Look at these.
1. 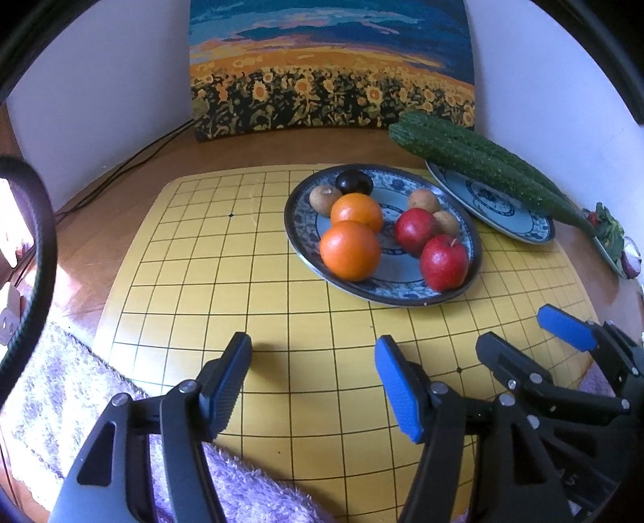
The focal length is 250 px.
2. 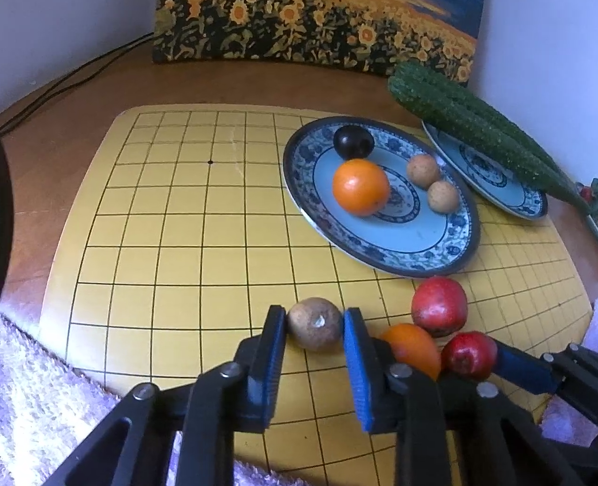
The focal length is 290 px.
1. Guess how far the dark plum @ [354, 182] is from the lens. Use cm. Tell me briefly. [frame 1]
Roughly 17.6 cm.
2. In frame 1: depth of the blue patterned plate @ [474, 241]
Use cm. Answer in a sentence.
It's roughly 15.6 cm from the lens.
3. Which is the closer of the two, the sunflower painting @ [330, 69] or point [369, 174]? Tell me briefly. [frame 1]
Point [369, 174], it seems.
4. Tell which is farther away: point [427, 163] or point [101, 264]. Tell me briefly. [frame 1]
Looks like point [427, 163].
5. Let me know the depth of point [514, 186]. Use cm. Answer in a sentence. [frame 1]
The depth is 17.7 cm.
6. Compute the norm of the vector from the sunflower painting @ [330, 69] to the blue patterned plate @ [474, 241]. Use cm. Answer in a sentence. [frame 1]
It comes to 31.5 cm.
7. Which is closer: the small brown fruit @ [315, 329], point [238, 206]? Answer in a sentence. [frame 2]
The small brown fruit @ [315, 329] sits closer.
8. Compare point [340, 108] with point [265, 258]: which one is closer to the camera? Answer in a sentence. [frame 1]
That's point [265, 258].
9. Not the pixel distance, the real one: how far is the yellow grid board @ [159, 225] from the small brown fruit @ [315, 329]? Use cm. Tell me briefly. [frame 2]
Looks like 10.2 cm.
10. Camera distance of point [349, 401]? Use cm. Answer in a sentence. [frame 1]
That's 10.9 cm.
